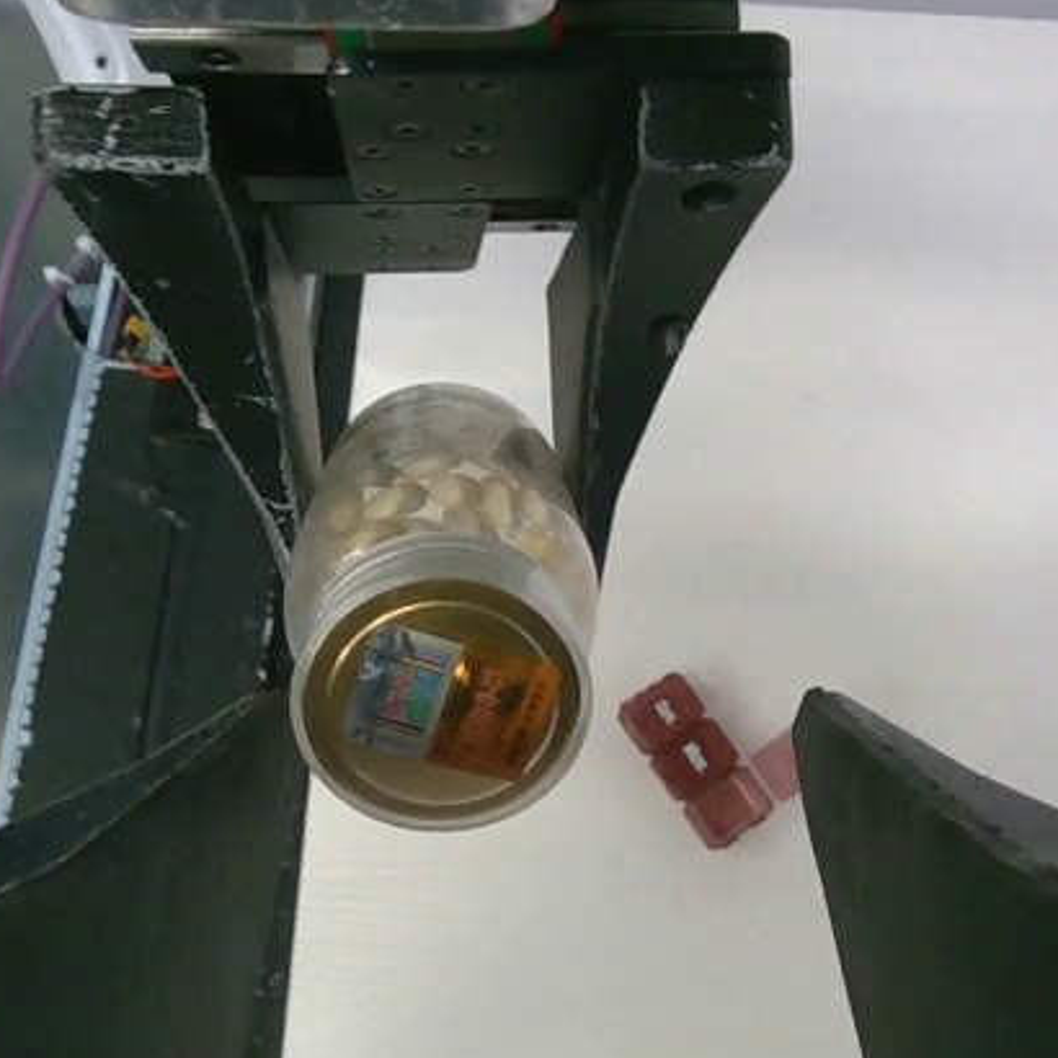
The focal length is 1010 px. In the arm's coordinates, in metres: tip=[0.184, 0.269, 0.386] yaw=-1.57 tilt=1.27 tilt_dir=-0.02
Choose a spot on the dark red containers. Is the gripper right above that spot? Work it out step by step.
Dark red containers: pixel (695, 757)
Going straight down, the gripper lands at: (545, 714)
Gap right in the image ≈ 0.091 m
Gap up in the image ≈ 0.074 m, after correcting for the viewing angle (in raw pixels, the point is below the landing spot)
Image right, in the arm's axes = (cos(yaw), sin(yaw)) = (cos(-1.57), sin(-1.57)) = (0.001, -1.000)
Image up, in the arm's axes = (-sin(yaw), cos(yaw)) = (1.000, 0.001)
Move = gap right · image right + gap up · image up = 0.091 · (0.001, -1.000) + 0.074 · (1.000, 0.001) = (0.074, -0.091) m
New position = tip + move = (0.184, 0.269) + (0.074, -0.091) = (0.258, 0.178) m
Distance to move = √(0.074² + (-0.091)²) = 0.117 m
Lined up (within 0.02 m)? 0.117 ≥ 0.02, so no
